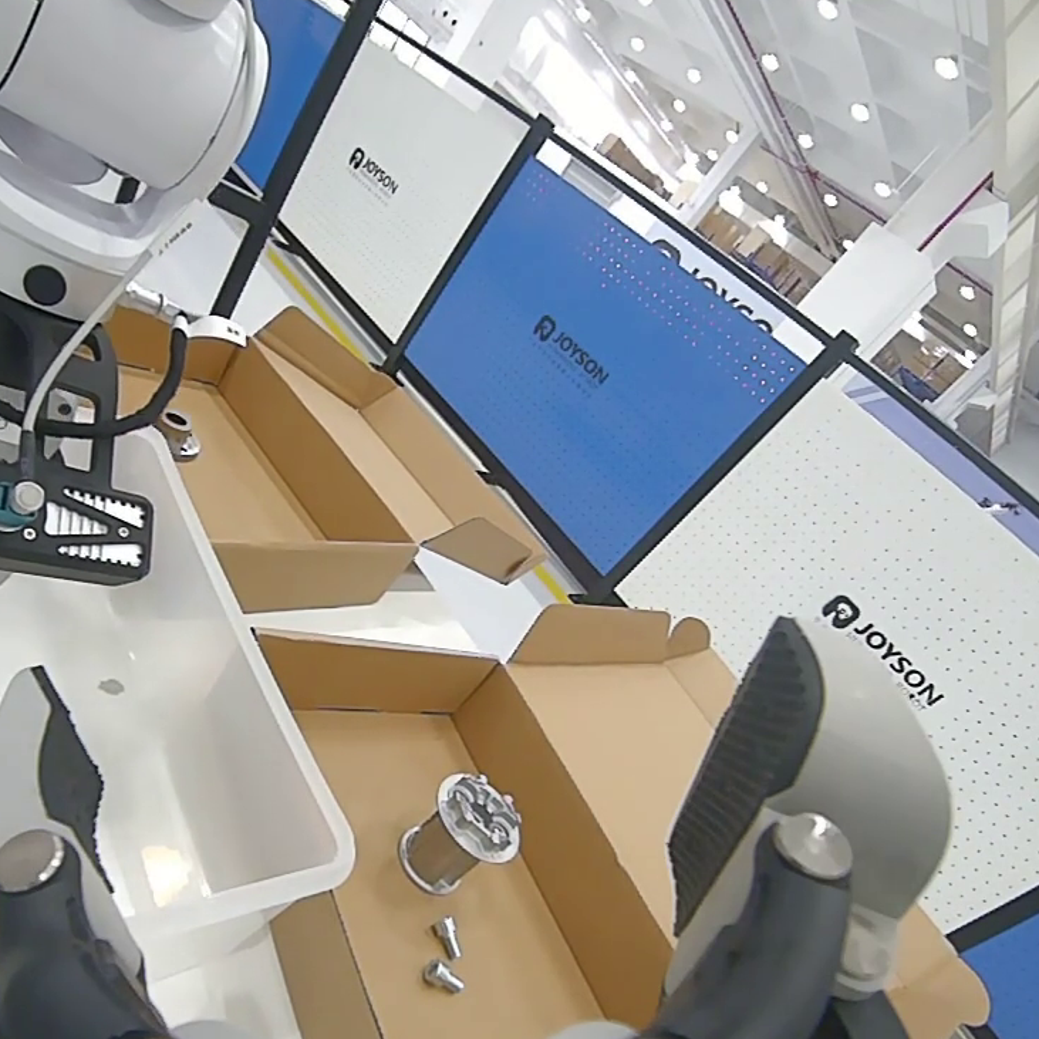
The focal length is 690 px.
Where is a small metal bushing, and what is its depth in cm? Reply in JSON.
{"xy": [475, 827], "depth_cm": 36.4}
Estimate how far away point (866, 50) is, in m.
4.149
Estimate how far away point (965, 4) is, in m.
3.133
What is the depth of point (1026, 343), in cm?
511.3
